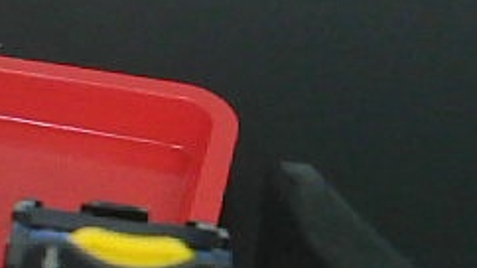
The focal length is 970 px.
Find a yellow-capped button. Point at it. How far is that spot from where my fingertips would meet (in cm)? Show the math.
Where the fingertips would meet: at (115, 238), depth ~ 12.0 cm
Yellow-capped button: at (140, 253), depth ~ 11.2 cm
Ahead = object depth - fingertip depth = 11.2 - 12.0 = -0.8 cm
Right of the fingertips ~ 0.3 cm
Down from the fingertips ~ -0.1 cm
Straight-line distance = sqrt(ahead**2 + right**2 + down**2) = sqrt((-0.8)**2 + 0.3**2 + (-0.1)**2) = 0.9 cm
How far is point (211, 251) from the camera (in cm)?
11.5
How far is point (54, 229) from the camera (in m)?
0.118
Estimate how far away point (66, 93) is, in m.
0.579
